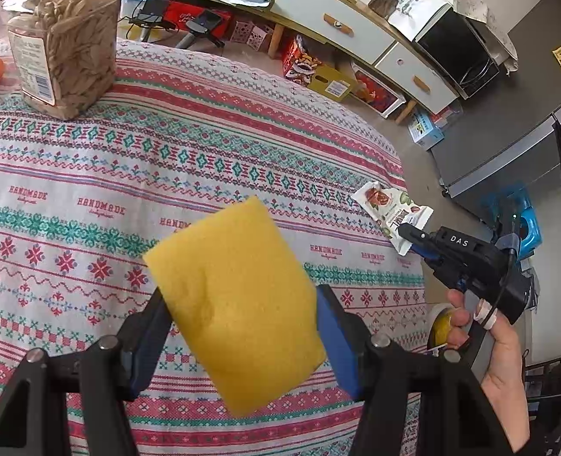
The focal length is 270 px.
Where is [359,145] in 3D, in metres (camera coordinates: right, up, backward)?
(0.117, 0.118, -0.363)

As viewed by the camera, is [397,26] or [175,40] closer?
[175,40]

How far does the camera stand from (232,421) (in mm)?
163

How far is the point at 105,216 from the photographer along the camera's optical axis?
0.165m

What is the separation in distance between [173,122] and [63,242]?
0.496 ft

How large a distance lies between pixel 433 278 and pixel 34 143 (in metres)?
1.165

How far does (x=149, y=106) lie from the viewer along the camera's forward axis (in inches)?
8.54

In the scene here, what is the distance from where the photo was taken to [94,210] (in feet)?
0.532

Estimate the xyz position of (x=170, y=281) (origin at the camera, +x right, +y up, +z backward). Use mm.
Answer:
(-42, -21, -96)

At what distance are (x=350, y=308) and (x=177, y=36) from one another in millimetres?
943

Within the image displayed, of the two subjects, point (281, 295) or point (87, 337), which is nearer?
point (281, 295)

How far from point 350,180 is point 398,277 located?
0.445 feet

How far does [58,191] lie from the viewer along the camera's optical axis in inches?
5.98

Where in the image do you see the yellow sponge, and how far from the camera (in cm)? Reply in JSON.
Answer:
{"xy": [237, 301], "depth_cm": 10.1}

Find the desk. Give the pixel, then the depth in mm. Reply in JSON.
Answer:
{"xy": [39, 210], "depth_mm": 139}

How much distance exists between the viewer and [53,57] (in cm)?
11.0

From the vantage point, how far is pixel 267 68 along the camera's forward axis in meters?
0.877

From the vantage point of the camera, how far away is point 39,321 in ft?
0.382

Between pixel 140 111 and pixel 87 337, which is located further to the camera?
pixel 140 111
